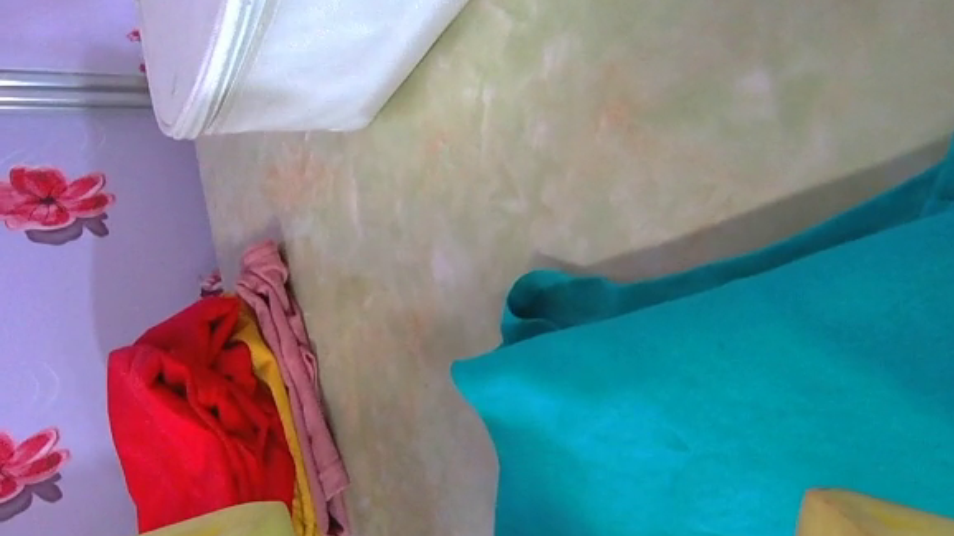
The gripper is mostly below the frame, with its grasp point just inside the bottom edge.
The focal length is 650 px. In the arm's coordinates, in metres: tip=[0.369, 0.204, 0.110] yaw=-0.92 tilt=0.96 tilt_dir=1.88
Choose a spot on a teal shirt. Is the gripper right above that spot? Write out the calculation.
Teal shirt: at (776, 406)
Going straight down, the gripper lands at: (842, 400)
Offset right in the picture ~ -0.016 m
Offset up in the picture ~ -0.006 m
Picture right, in the arm's axes = (cos(yaw), sin(yaw)) = (cos(-0.92), sin(-0.92)) = (0.606, -0.796)
Picture up, in the arm's axes = (-sin(yaw), cos(yaw)) = (0.796, 0.606)
Move = offset right * picture right + offset up * picture up = -0.016 * (0.606, -0.796) + (-0.006) * (0.796, 0.606) = (-0.014, 0.009) m
Goal = tip + move = (0.369, 0.204) + (-0.014, 0.009) = (0.355, 0.213) m
Distance to move = sqrt((-0.014)**2 + 0.009**2) = 0.017 m
Lined up (within 0.02 m)? 0.017 < 0.02, so yes
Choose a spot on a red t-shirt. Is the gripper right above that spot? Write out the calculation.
Red t-shirt: at (184, 424)
Going straight down, the gripper lands at: (842, 400)
Offset right in the picture ~ -0.394 m
Offset up in the picture ~ -0.106 m
Picture right, in the arm's axes = (cos(yaw), sin(yaw)) = (cos(-0.92), sin(-0.92)) = (0.606, -0.796)
Picture up, in the arm's axes = (-sin(yaw), cos(yaw)) = (0.796, 0.606)
Move = offset right * picture right + offset up * picture up = -0.394 * (0.606, -0.796) + (-0.106) * (0.796, 0.606) = (-0.323, 0.249) m
Goal = tip + move = (0.369, 0.204) + (-0.323, 0.249) = (0.046, 0.453) m
Distance to move = sqrt((-0.323)**2 + 0.249**2) = 0.408 m
Lined up (within 0.02 m)? 0.408 >= 0.02, so no
